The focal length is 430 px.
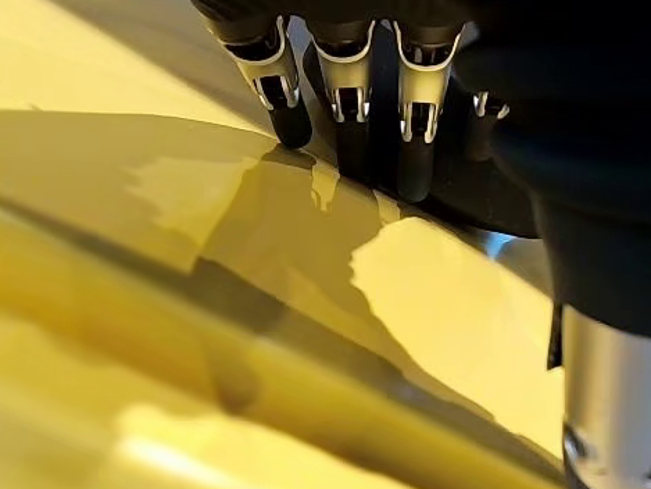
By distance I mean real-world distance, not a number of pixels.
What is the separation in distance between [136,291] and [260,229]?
1.60 inches

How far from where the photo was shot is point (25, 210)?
0.09m

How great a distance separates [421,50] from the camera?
0.417 ft

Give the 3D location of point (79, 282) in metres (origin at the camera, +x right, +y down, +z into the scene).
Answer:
(-0.045, 0.007, 0.087)

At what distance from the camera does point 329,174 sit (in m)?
0.16

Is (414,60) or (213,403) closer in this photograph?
(213,403)

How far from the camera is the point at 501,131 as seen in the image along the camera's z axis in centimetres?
5.9

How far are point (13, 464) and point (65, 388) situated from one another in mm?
12

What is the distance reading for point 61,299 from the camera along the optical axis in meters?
0.09

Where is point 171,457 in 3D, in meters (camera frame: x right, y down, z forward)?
(-0.025, 0.035, 0.074)

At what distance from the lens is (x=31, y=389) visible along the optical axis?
0.242ft

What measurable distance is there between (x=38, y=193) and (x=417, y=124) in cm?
11.1

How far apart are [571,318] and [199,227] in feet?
0.28

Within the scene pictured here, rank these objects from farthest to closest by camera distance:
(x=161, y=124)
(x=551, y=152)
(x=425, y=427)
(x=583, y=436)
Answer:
(x=161, y=124) > (x=425, y=427) > (x=583, y=436) > (x=551, y=152)

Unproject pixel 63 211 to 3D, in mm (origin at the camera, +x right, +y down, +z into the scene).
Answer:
(-52, -7, 94)

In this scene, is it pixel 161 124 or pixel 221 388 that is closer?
pixel 221 388

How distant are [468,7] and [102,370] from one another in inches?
3.21

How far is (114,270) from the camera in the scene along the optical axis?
0.284 feet

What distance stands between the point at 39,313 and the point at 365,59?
11.0 centimetres

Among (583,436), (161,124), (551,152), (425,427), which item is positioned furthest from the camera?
(161,124)

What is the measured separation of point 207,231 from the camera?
0.363 feet

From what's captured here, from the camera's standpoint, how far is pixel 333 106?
15.8 centimetres

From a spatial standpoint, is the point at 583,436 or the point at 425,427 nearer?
the point at 583,436
